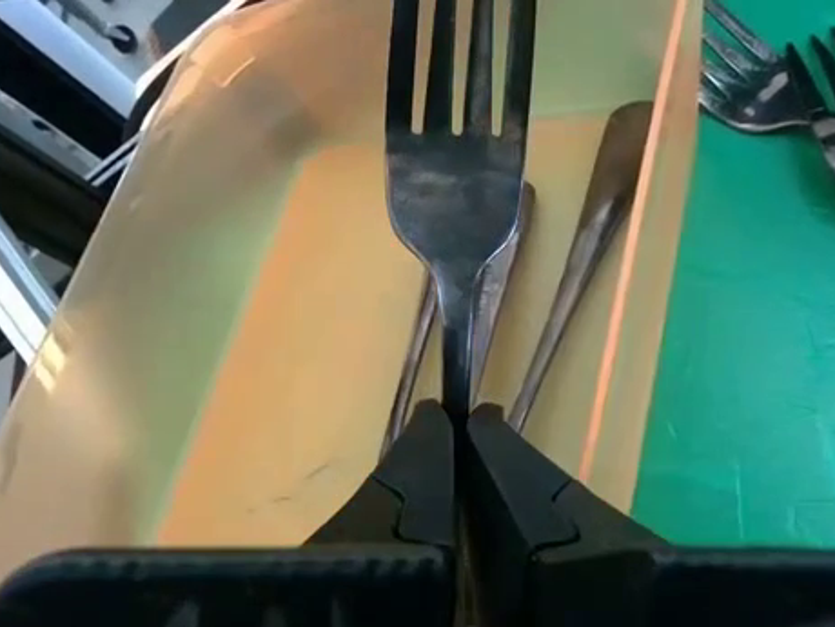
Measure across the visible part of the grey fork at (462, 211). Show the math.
True size ≈ 2.2 cm
Edges: (389, 207), (516, 215)
Apparent size = √((516 − 389)² + (215 − 207)²) = 127 px
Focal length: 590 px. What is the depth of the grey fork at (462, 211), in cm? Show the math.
Distance from the camera = focal length × true size ÷ apparent size = 590 × 2.2 ÷ 127 = 10.2 cm
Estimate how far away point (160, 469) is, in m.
0.24
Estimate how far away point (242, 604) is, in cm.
3.5
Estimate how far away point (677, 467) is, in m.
0.15
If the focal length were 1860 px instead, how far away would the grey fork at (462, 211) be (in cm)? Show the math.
Distance from the camera = focal length × true size ÷ apparent size = 1860 × 2.2 ÷ 127 = 32.2 cm
